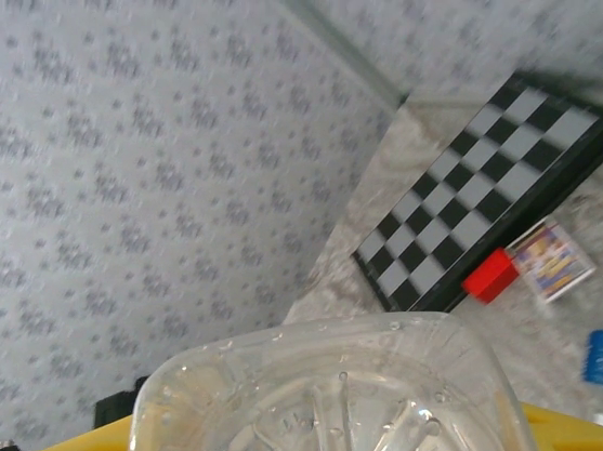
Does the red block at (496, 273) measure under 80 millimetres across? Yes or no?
yes
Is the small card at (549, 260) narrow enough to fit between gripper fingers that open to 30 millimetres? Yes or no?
no
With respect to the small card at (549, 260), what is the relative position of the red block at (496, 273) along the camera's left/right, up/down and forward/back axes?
left by 49 millimetres, down by 15 millimetres, forward by 28 millimetres
